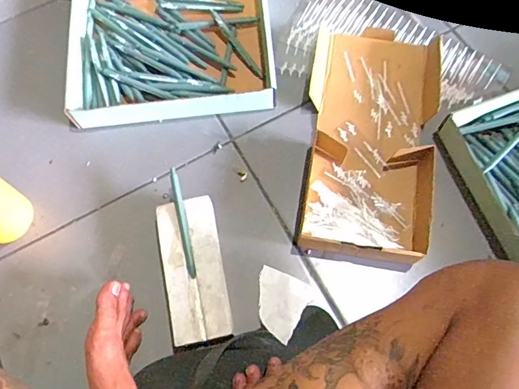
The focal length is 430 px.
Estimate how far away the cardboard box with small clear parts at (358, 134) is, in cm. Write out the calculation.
Opposite edges: (390, 30), (367, 264)
True size across the line of sight ≈ 33.7 cm
Size in the image = √((390 - 367)² + (264 - 30)²) = 235 px
Distance = focal length · true size / size in the image = 430 · 33.7 / 235 = 61.7 cm
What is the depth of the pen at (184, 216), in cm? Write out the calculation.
Opposite edges: (172, 168), (194, 278)
True size across the line of sight ≈ 14.7 cm
Size in the image = √((194 - 172)² + (278 - 168)²) = 112 px
Distance = focal length · true size / size in the image = 430 · 14.7 / 112 = 56.4 cm
